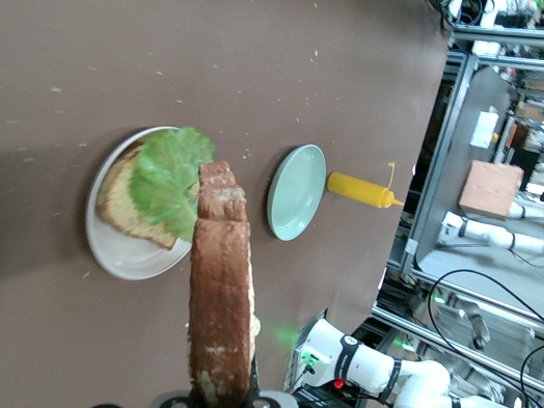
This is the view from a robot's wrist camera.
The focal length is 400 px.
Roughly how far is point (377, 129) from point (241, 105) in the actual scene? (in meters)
I'd say 0.63 m.
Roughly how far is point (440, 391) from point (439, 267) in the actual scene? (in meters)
I'd say 1.67 m.
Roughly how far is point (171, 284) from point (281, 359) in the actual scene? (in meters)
I'd say 0.59 m.
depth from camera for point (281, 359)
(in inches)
Approximately 42 in.
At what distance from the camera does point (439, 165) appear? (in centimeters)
I'd estimate 212 cm.
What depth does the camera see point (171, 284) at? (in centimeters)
Its depth is about 61 cm.
